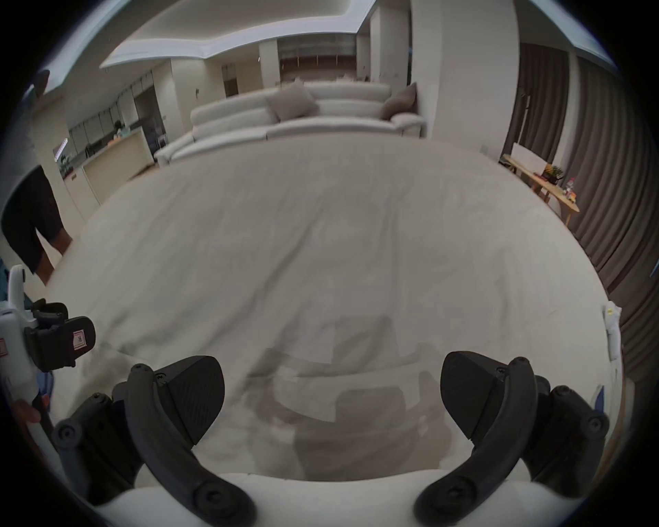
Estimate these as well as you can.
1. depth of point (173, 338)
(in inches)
5.9 in
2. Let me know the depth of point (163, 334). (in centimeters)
15.1 cm
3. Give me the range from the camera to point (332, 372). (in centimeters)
13.8 cm
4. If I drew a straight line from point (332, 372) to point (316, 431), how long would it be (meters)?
0.049 m
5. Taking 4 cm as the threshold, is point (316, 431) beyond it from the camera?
yes
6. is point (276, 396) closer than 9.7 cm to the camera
no
